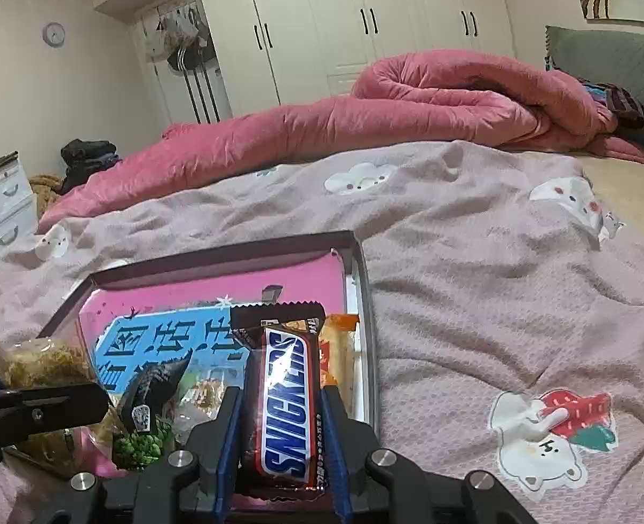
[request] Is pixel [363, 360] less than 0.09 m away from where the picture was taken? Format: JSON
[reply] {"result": false}
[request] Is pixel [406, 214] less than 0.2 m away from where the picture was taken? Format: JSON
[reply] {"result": false}
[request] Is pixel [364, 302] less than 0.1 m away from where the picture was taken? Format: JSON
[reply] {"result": false}
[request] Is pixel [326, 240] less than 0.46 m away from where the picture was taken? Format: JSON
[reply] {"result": true}
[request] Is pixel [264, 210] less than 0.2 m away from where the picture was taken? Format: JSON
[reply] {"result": false}
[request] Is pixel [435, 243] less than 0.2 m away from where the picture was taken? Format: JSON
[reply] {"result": false}
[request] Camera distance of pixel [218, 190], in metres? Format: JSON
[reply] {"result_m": 0.474}
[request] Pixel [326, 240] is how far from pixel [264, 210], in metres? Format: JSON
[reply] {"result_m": 0.131}
